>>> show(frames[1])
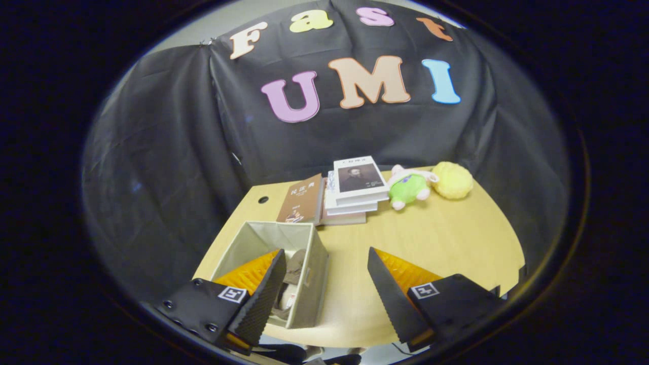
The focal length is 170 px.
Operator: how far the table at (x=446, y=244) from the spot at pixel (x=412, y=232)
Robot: 12.6 cm
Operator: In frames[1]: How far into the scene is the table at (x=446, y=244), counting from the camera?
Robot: 38.3 cm
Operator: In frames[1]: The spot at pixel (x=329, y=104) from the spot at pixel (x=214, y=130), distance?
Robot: 67.3 cm
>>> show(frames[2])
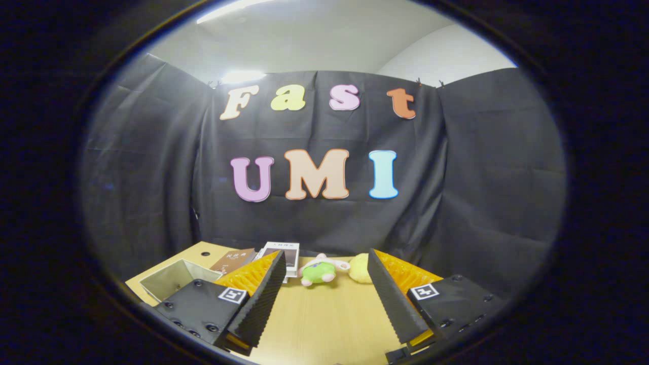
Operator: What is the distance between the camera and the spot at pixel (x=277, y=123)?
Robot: 92.9 cm
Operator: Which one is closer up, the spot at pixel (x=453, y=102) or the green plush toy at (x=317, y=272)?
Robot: the green plush toy at (x=317, y=272)
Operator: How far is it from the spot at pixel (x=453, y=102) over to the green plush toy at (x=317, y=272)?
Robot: 133.5 cm
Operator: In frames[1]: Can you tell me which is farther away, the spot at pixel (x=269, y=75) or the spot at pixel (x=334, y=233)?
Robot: the spot at pixel (x=269, y=75)
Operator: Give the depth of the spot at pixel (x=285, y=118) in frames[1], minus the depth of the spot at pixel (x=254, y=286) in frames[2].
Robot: 73.5 cm
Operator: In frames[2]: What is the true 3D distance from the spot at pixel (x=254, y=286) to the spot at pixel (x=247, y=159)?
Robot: 102.5 cm
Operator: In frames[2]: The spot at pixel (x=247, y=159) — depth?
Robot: 95.1 cm
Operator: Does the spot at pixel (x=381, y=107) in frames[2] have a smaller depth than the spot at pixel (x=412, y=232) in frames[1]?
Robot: no
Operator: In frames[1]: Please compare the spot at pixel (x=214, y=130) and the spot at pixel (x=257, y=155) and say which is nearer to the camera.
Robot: the spot at pixel (x=214, y=130)
